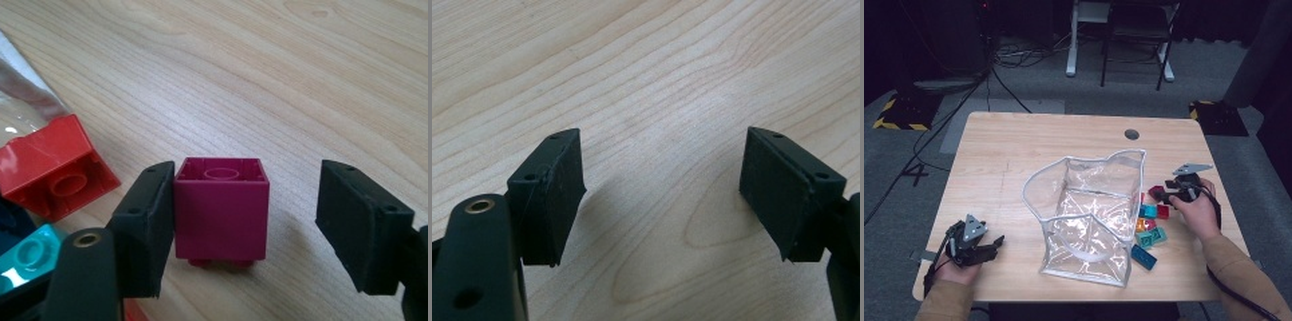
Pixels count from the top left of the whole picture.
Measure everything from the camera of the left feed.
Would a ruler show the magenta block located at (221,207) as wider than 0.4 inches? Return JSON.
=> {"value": true}
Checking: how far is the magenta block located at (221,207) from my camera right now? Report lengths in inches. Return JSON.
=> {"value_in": 3.2}
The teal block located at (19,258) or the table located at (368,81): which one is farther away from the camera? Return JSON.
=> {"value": "table"}
